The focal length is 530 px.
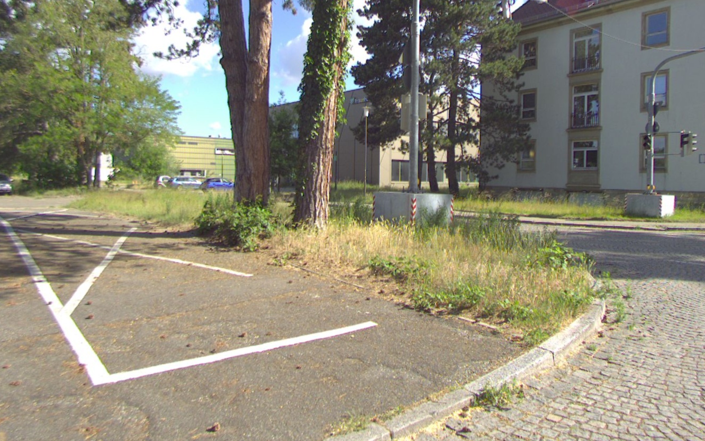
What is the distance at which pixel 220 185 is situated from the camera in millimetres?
14367

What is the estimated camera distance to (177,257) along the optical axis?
8404 mm

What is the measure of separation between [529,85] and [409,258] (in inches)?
1287

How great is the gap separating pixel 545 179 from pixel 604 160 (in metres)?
4.37

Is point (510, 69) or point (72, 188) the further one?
point (72, 188)

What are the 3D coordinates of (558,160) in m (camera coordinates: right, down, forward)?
(13.76, -3.89, 35.25)

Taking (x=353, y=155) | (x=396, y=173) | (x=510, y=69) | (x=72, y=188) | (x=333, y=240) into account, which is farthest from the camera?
(x=396, y=173)

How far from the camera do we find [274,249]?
8.95 meters

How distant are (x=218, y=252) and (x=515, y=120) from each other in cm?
2878

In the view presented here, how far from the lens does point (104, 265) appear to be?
7.56 meters

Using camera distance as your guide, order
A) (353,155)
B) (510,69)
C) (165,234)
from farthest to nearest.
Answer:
(353,155) → (510,69) → (165,234)

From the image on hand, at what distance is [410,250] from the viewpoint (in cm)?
846

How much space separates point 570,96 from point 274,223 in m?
29.4

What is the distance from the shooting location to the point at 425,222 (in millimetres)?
9791

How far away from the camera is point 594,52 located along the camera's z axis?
35999 mm

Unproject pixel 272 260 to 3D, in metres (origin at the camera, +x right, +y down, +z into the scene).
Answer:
(-1.26, 0.60, 8.29)

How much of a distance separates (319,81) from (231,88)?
188 centimetres

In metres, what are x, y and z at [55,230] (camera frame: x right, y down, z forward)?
(-6.18, 0.20, 10.85)

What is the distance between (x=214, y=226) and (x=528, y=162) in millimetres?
31651

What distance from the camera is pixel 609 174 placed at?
32.6 m

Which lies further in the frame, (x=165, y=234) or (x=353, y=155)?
(x=353, y=155)

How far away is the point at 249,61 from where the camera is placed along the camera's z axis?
33.1 feet

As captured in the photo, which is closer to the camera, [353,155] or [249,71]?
[249,71]
